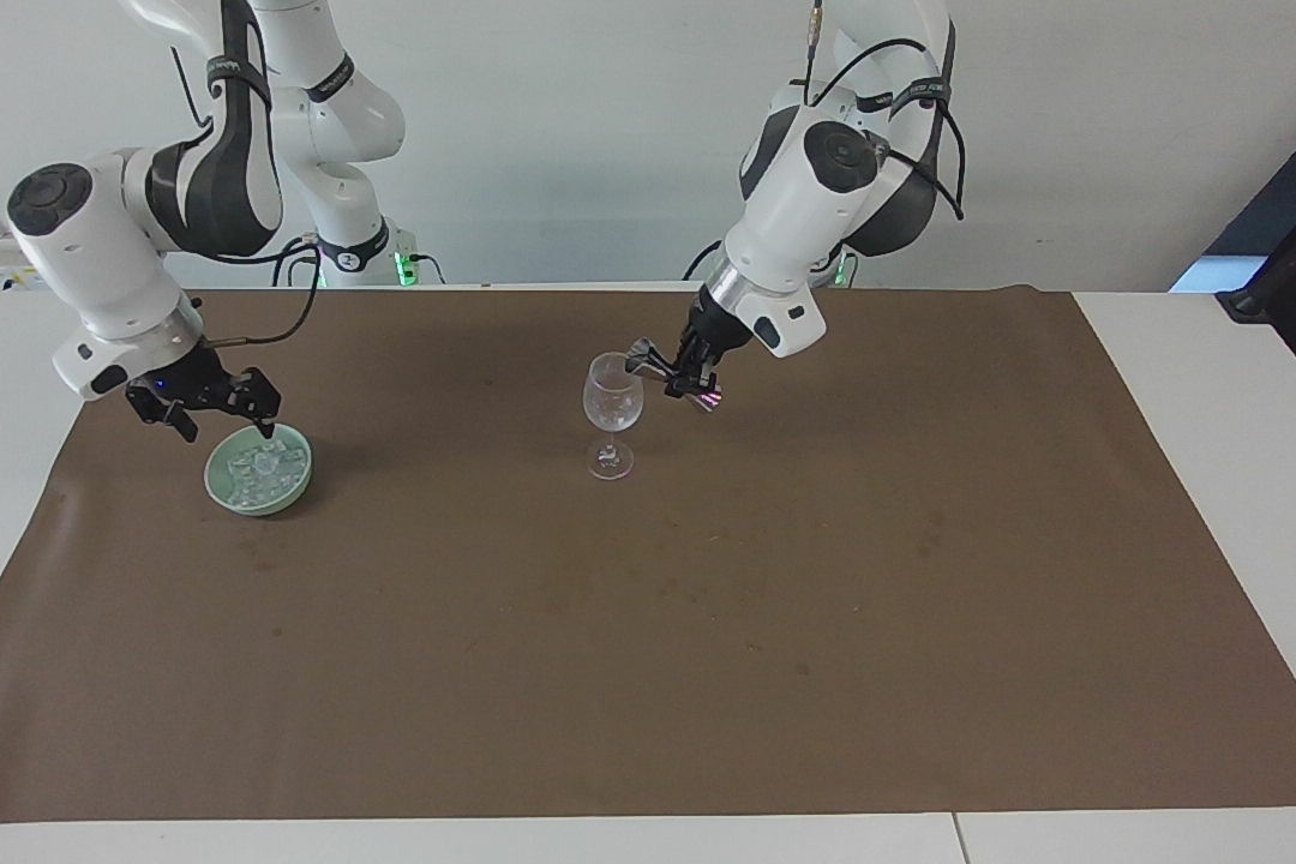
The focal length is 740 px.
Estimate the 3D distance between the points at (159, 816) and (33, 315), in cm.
84.4
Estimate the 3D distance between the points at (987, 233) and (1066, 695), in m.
1.500
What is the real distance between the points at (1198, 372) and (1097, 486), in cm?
33.8
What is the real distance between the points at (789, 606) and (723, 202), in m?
1.239
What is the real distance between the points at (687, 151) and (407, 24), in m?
0.672
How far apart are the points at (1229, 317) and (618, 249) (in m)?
1.272
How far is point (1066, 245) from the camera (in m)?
2.029
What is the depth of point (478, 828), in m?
0.773
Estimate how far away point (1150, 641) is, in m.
0.910
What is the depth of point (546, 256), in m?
1.982
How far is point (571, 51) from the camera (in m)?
1.541
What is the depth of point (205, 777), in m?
0.799
